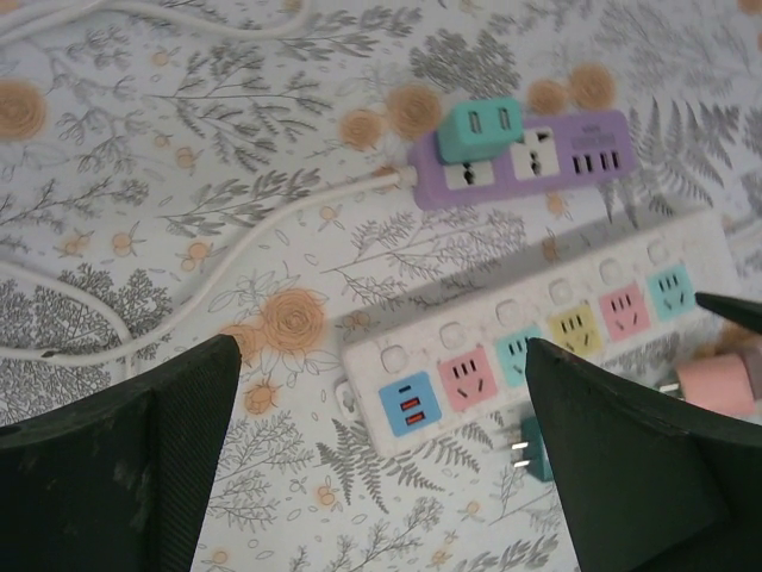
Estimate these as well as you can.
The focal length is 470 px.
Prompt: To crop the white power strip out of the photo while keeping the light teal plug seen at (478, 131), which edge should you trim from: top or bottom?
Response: bottom

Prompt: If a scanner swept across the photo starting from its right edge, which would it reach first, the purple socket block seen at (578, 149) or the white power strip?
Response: the purple socket block

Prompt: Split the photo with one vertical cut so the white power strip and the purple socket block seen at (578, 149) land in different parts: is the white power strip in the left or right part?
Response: left

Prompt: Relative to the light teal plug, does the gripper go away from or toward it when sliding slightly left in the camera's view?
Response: away from

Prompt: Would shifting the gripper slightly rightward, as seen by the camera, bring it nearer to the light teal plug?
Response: yes

